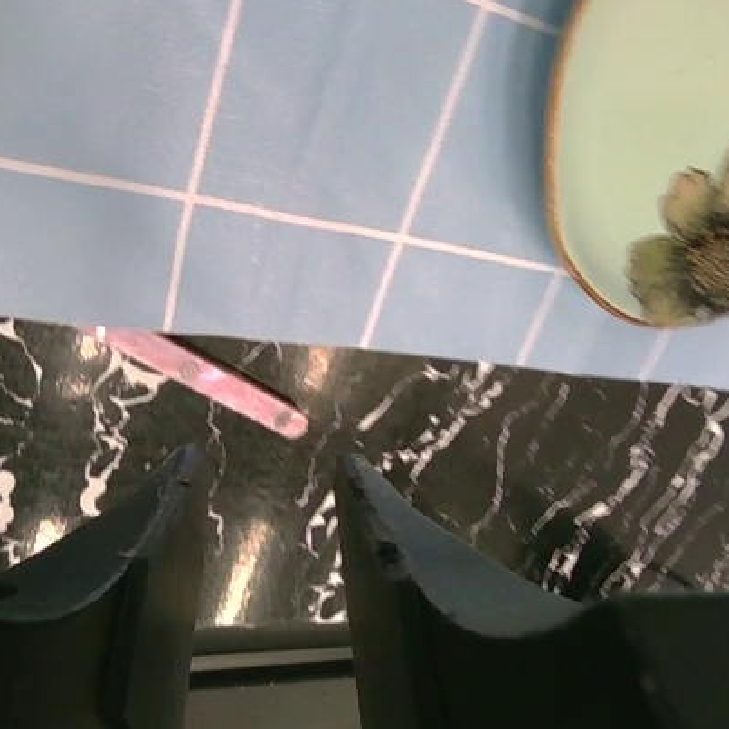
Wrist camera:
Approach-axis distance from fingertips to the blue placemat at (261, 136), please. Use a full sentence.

The remaining forward travel before the fingers are even with the blue placemat is 12.4 cm.

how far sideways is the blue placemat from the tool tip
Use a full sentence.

In the left-right direction, the blue placemat is displaced from the claw by 0.5 cm to the left.

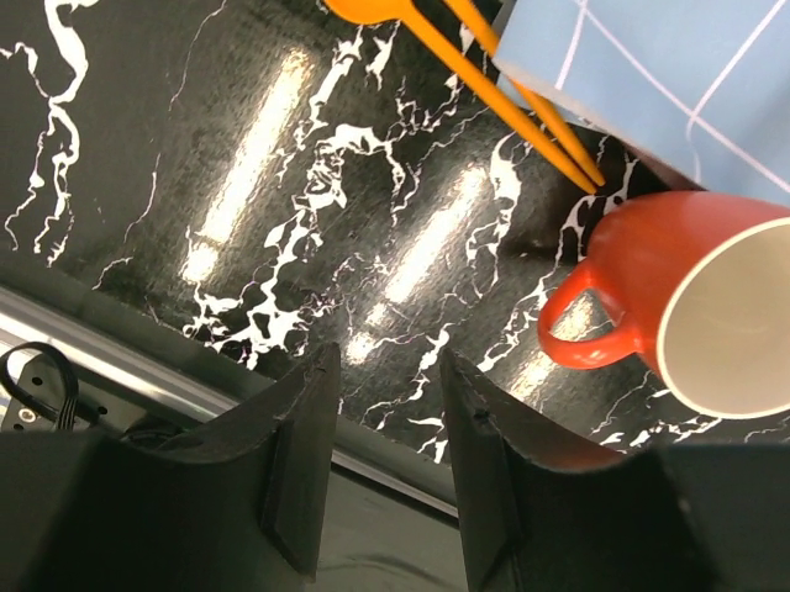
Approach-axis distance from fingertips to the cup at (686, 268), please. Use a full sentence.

The remaining forward travel before the fingers are even with the cup is 3.7 cm.

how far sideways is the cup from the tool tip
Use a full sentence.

In the left-right direction, the cup is displaced from the claw by 10.4 cm to the right.

